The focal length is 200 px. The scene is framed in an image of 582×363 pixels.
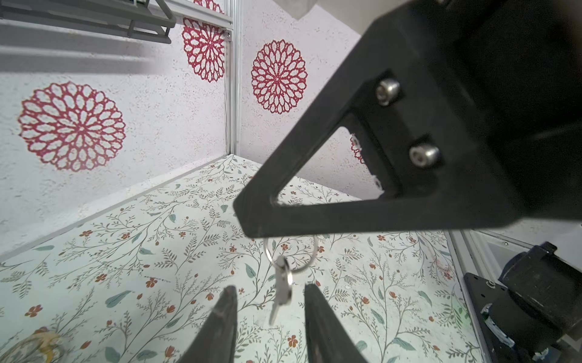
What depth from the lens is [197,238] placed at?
42.3 cm

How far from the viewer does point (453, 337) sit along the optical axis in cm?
30.7

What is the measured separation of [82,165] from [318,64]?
0.637 m

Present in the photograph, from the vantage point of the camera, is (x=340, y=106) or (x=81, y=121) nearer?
(x=340, y=106)

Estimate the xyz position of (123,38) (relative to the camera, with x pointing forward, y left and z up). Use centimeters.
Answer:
(44.0, 32.5, 28.8)

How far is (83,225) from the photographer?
42.2 cm

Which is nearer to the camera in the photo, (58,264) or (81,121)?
(58,264)

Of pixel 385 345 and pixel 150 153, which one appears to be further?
pixel 150 153

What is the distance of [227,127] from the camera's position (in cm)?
80.8

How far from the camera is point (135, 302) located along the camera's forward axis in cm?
30.5

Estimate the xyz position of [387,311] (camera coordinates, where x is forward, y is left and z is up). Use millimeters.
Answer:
(330, -185, -201)

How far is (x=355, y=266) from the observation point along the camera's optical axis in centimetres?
40.0

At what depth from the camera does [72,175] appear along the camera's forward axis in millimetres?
437

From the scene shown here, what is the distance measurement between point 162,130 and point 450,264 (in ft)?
2.536

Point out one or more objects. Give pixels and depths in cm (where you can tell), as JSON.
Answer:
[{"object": "key", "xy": [281, 290]}, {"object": "bench", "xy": [126, 251], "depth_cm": 38.0}, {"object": "shelf", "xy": [94, 19], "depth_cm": 31.7}]

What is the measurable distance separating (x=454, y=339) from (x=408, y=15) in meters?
0.435

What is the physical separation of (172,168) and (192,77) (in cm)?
26.9

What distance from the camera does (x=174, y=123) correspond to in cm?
61.1
